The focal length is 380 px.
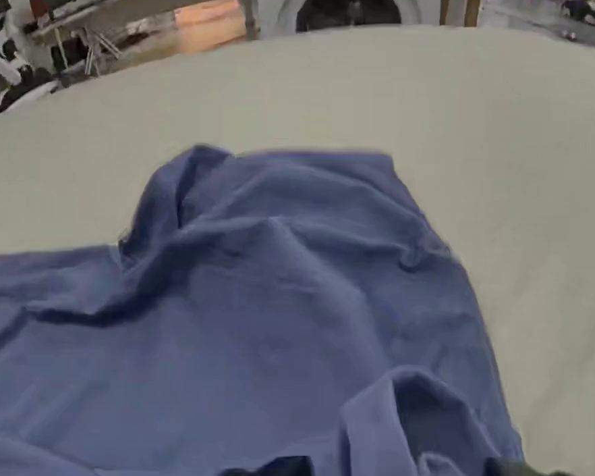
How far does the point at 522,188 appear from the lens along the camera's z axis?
0.261 m

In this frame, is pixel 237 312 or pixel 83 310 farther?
pixel 83 310

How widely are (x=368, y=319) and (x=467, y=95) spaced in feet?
1.148

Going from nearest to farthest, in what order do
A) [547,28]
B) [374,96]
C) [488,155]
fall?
[488,155]
[374,96]
[547,28]

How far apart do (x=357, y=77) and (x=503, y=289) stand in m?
0.376

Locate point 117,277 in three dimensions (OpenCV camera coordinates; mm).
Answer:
(-120, 22, 239)

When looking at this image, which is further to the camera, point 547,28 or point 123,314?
point 547,28

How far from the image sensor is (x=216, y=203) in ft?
0.753

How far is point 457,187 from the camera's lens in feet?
0.892

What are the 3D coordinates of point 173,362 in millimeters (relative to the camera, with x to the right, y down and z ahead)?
(-70, 64, 196)

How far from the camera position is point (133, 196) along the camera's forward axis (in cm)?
34.0

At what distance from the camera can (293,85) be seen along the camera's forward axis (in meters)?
0.485

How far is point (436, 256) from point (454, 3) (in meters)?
1.259

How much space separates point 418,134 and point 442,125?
3.2 centimetres

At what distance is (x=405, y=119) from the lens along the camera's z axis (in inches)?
14.42

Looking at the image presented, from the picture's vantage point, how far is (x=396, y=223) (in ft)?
0.697

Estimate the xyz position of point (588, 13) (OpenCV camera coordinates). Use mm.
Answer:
(3927, -3587, 3934)

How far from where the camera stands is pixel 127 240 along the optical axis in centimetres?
24.2

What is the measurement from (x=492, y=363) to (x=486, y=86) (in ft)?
1.326

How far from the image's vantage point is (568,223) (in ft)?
0.740

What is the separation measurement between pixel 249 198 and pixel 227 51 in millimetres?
626

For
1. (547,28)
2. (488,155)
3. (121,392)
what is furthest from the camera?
(547,28)

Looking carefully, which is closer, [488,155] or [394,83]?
[488,155]
